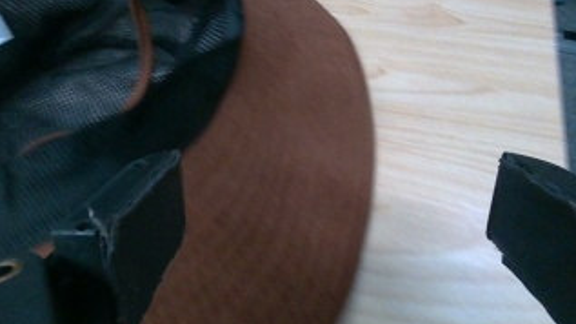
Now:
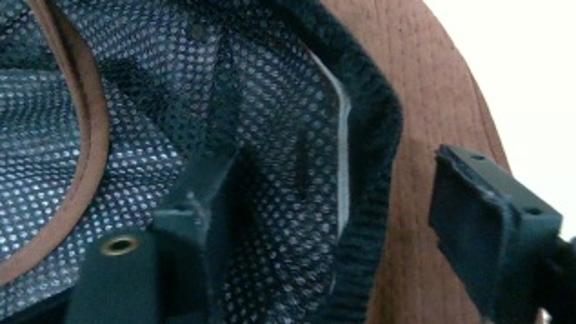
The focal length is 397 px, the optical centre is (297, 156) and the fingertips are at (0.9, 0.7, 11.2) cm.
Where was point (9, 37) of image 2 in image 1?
[110, 27]
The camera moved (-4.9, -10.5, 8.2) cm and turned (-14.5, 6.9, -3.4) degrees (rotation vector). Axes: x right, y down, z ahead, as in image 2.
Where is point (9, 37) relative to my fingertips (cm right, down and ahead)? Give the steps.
Match in image 1: (110, 27)
Lens distortion: small
Without the rotation = (110, 27) rotated by (14.5, -6.9, 3.4) degrees = (29, -128)
Disparity in y = -128 − 37 = -165 px
Pixels from centre = -128 − 156 = -284 px
Depth = (focal length × move down − pixels from centre × move ahead) ÷ disparity = (397 × (-10.5) − (-284) × 8.2) ÷ (-165) = (-4168.5 − (-2328.8)) ÷ (-165) = -1839.7 ÷ (-165) = 11.1 cm
Right of the camera = (x − centre x) × depth ÷ focal length = (9 − 297) × 11.1 ÷ 397 = -8.1 cm
Down from the camera = (y − centre y) × depth ÷ focal length = (37 − 156) × 11.1 ÷ 397 = -3.3 cm
From the fingertips = (right, down, depth) − fingertips = (-8.1, -3.3, 11.1) − (0.9, 0.7, 11.2) = (-9.0, -4.0, -0.1) cm
Would the fingertips close on that exact spot? no
